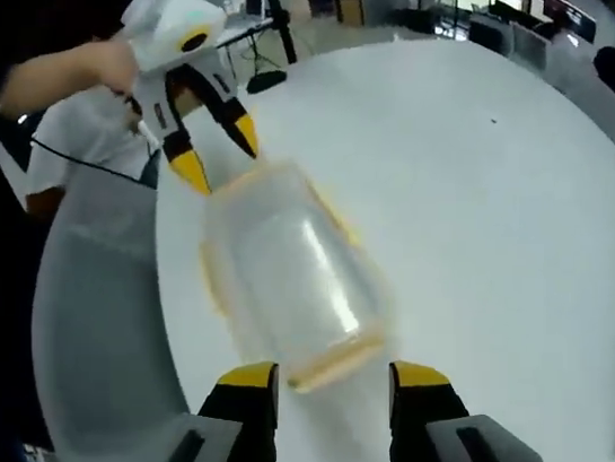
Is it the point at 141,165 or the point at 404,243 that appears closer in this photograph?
the point at 404,243

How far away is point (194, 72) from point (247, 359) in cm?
28.4

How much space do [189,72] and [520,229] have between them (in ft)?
1.30

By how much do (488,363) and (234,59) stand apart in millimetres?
1180

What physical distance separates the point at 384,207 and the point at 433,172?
0.09 metres

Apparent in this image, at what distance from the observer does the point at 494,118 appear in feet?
1.00

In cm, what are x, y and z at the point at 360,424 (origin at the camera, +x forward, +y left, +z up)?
(15.4, -4.2, -16.6)

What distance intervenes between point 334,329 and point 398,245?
4.13 inches

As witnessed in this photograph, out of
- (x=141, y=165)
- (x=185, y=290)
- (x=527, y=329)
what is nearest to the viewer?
(x=527, y=329)

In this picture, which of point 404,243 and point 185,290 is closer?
point 404,243

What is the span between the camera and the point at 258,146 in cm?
36.6

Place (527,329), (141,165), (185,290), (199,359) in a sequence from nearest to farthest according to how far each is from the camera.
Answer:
(527,329) → (199,359) → (185,290) → (141,165)

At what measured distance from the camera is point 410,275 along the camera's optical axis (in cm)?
21.2

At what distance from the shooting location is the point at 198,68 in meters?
0.17

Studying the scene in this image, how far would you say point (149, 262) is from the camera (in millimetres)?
315

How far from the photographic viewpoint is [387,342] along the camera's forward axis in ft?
0.61

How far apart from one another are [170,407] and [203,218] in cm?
25.0

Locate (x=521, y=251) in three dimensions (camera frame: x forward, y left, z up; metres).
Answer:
(0.188, -0.239, -0.017)

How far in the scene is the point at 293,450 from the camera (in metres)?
0.15

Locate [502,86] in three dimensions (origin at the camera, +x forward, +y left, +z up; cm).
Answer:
(36.6, -47.1, 38.6)

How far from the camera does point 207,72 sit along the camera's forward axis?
7.07 inches

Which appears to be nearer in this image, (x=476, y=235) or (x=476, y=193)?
(x=476, y=235)

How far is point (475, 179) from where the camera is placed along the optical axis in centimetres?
24.8
